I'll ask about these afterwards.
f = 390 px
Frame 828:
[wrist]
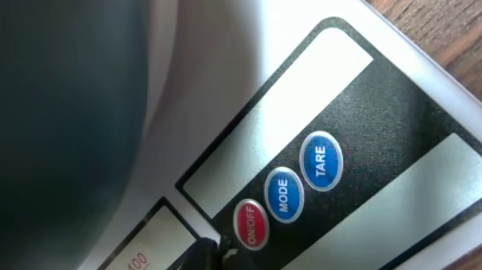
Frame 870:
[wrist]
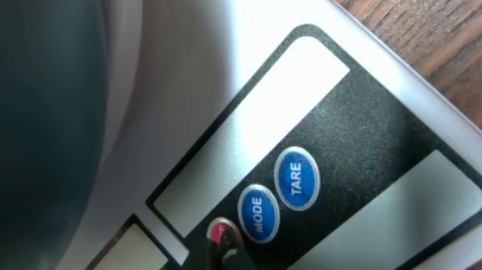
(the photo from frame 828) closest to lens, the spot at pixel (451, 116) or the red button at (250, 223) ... spot at pixel (451, 116)
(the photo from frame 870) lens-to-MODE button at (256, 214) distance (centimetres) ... 9.9
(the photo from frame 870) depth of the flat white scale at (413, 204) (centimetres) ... 8.4
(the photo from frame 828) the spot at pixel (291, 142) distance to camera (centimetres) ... 10.2
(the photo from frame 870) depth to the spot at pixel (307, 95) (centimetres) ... 8.8
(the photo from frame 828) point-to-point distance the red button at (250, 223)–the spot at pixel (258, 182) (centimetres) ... 1.3
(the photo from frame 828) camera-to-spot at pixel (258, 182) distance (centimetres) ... 10.8
